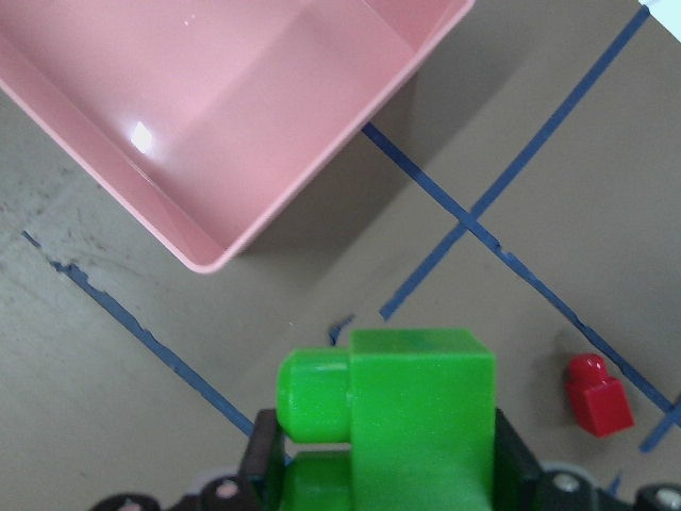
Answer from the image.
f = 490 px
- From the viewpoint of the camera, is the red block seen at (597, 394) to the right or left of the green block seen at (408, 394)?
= right
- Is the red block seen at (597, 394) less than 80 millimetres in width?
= yes
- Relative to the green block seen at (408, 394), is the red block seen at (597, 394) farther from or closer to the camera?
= farther
